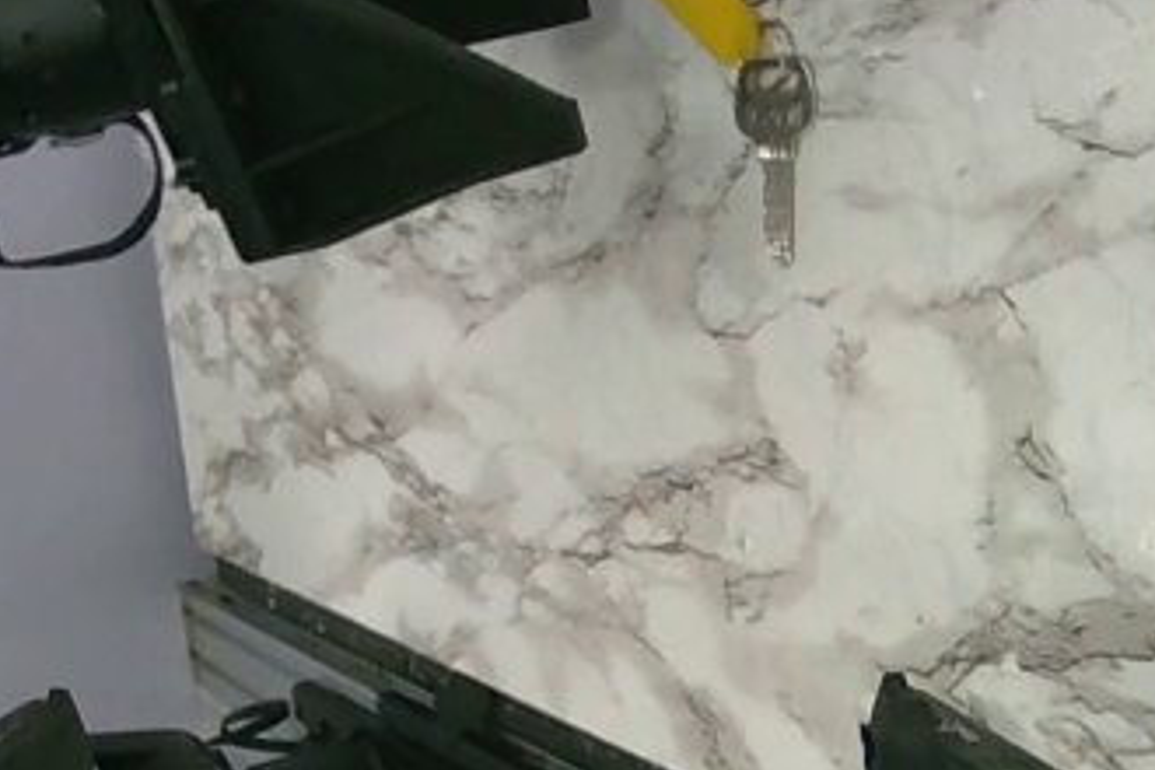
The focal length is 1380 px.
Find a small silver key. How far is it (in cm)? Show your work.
Pixel: (775, 103)
Edges: (775, 57), (775, 260)
Apparent span = 260 - 57 = 203 px
Real span ≈ 5.2 cm
Depth = focal length · real span / apparent span = 1380 · 5.2 / 203 = 35.3 cm
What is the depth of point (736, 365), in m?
0.392
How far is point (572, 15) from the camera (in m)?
0.391
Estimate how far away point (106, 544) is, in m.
0.866
